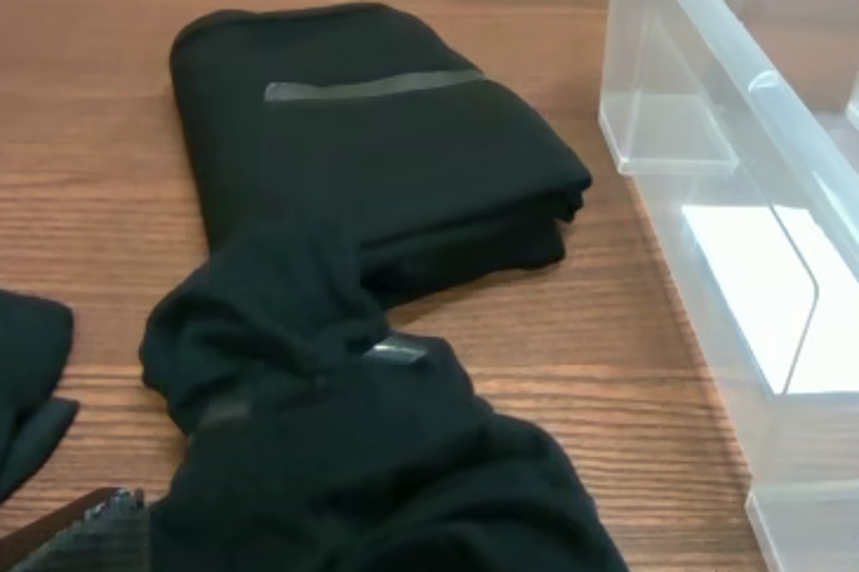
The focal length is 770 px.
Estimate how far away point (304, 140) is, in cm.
33.7
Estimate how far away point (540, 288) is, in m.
0.349
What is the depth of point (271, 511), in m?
0.192
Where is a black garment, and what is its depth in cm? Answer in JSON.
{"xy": [408, 156], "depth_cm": 33.3}
